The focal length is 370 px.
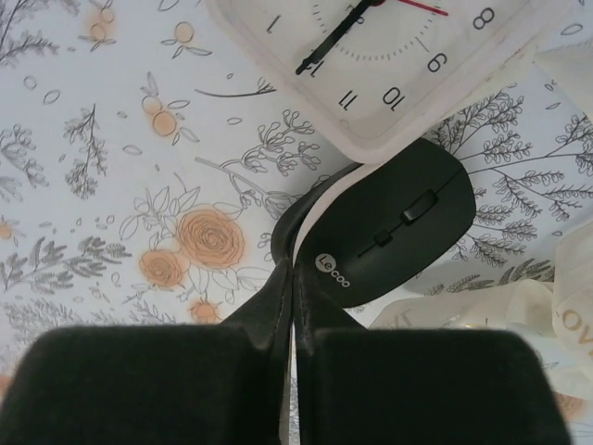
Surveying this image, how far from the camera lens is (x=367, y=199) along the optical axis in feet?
0.489

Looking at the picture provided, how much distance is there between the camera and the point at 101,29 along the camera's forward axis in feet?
0.525

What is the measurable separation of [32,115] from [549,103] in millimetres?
241

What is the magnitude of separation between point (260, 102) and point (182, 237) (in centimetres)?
8.9

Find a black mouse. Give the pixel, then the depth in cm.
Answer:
(394, 222), 15.1 cm

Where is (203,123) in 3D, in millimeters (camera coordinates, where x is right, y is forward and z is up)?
(-45, 173, 46)

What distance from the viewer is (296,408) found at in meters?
0.062

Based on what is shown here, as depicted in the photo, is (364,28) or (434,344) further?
(364,28)

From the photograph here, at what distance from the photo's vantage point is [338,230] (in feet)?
0.503

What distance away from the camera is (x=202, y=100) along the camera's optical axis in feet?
0.550

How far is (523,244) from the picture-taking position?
6.88 inches

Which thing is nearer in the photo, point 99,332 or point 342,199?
point 99,332

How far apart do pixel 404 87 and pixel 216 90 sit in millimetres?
85

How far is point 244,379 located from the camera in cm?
4.0

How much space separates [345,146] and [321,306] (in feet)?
0.202

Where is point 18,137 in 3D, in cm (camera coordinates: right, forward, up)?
(-14.9, 19.2, 4.4)

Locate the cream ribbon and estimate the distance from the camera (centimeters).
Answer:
(519, 311), 17.1 centimeters

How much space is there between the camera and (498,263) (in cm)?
18.2

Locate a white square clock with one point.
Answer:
(398,56)
